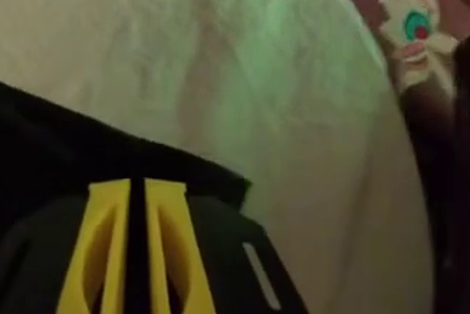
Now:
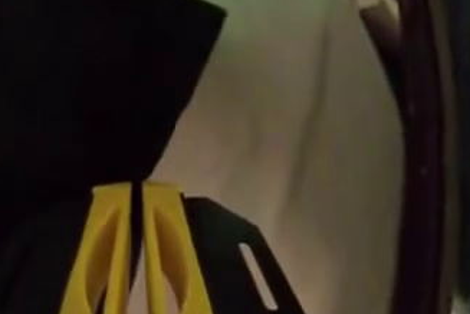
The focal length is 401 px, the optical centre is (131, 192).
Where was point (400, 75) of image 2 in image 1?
[442, 226]
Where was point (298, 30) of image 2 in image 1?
[332, 184]
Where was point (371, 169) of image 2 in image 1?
out of view
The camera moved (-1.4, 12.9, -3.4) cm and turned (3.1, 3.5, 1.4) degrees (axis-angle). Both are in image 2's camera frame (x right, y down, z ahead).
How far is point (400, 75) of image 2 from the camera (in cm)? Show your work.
Same point in image 1: (442, 226)
Lens distortion: too large to triangulate
Estimated depth ≈ 28.2 cm
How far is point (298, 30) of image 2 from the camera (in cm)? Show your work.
Same point in image 1: (332, 184)
Lens distortion: too large to triangulate
Estimated depth ≈ 28.0 cm
